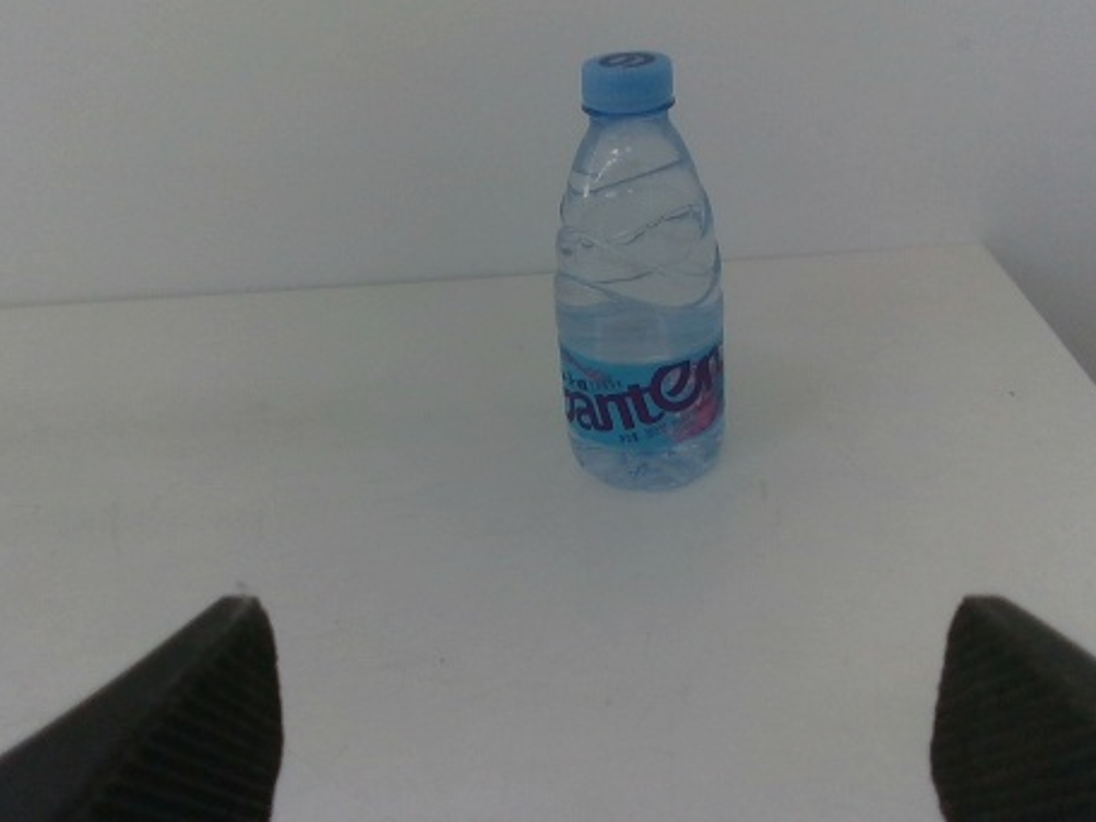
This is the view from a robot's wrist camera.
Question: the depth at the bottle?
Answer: The camera is 39.0 cm from the bottle.

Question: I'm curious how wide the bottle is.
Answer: Something like 6.0 cm.

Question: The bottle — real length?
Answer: About 16.6 cm.

